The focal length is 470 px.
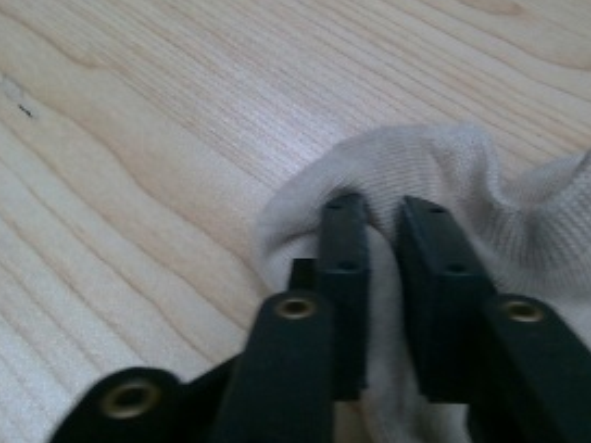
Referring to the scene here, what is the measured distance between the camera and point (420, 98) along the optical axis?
5.06 inches

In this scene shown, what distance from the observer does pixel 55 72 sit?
0.14m

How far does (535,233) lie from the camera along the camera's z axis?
91mm

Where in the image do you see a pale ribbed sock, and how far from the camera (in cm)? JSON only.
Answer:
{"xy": [581, 246], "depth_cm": 8.9}

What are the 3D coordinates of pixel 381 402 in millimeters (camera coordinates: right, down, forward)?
(15, 32, 81)

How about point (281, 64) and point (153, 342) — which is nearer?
point (153, 342)

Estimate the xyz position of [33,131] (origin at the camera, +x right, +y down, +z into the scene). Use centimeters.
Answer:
(-6.9, -2.4, 13.2)

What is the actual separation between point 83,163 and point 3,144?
23 mm

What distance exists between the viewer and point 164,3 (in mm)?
147

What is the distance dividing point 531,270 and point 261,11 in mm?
107

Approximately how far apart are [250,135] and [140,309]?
5.1cm

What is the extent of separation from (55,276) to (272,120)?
65 mm

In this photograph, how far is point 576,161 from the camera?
9.7 cm

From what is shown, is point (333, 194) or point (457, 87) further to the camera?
point (457, 87)

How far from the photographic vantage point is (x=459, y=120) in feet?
0.41

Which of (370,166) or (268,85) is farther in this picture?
(268,85)

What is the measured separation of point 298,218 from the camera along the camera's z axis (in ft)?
0.32

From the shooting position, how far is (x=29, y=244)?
120 millimetres
